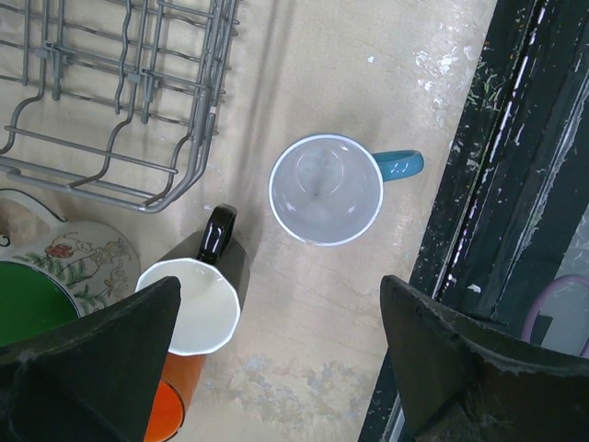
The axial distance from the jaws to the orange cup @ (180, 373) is 5 cm.
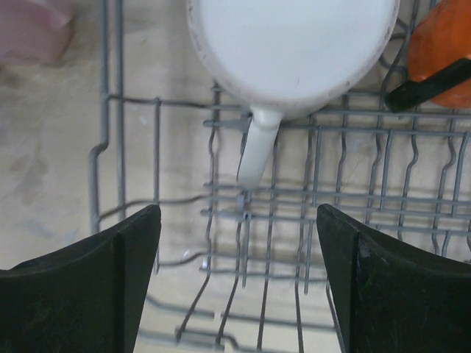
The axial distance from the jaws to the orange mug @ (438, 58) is 10 cm.
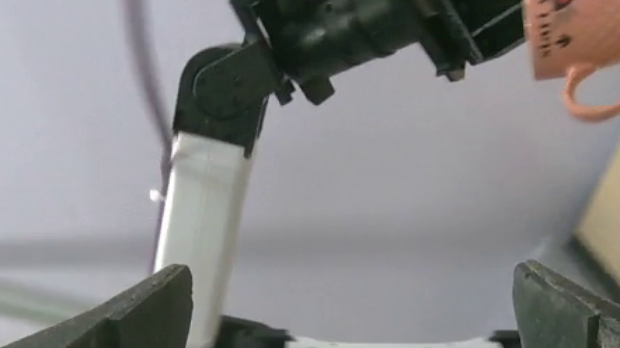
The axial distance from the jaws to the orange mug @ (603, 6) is 17 cm.
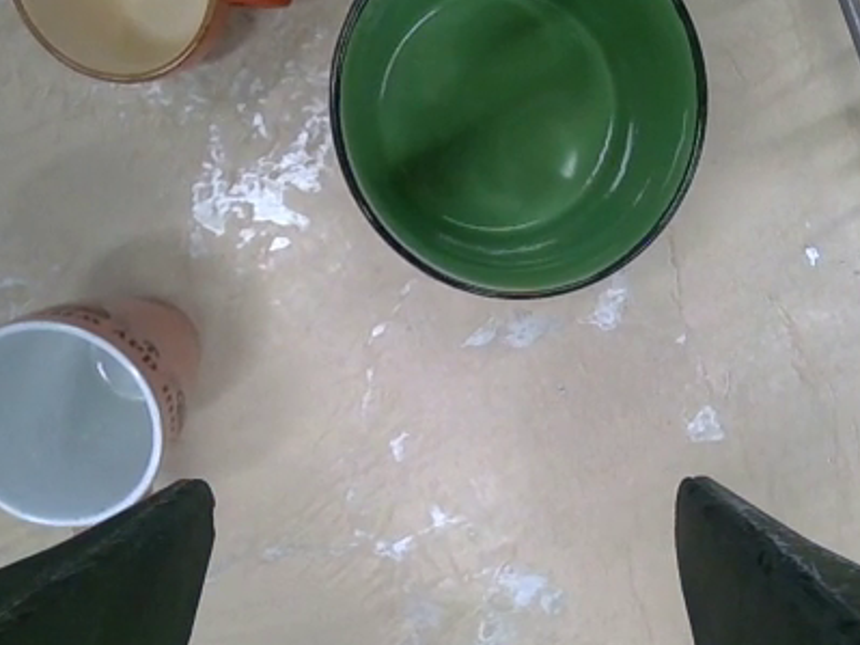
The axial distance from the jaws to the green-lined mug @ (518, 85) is 21 cm.
